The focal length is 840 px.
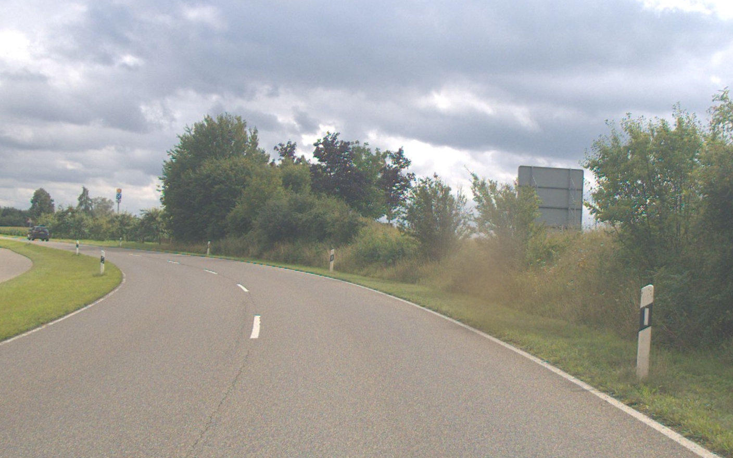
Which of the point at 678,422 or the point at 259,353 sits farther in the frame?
the point at 259,353

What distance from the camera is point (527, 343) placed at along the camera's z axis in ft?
40.1

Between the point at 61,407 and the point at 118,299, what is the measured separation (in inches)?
587

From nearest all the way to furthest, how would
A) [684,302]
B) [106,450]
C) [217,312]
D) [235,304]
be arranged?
[106,450]
[684,302]
[217,312]
[235,304]

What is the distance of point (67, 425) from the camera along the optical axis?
23.8 ft

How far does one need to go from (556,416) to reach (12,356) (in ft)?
25.3

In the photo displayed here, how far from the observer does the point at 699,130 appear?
15939 mm

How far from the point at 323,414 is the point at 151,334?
23.8 ft

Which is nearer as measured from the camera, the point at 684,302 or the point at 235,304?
the point at 684,302

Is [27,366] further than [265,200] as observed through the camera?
No

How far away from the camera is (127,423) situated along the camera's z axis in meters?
7.32

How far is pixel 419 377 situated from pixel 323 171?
61591 mm

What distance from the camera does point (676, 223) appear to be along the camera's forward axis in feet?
50.1

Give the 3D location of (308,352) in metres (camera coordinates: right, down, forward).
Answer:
(-0.81, 1.65, 11.75)

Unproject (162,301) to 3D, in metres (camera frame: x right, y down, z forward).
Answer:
(-5.22, 1.76, 21.64)

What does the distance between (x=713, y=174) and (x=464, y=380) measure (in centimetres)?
512

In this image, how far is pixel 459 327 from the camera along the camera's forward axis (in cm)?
1484

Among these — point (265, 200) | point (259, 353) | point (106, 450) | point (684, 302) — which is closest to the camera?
point (106, 450)

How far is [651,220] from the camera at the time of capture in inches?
635

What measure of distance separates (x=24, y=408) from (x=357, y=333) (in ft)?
22.3

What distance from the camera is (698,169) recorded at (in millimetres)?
13111

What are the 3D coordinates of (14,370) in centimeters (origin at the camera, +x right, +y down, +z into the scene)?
(-429, 164, 1037)

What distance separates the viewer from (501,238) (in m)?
25.6
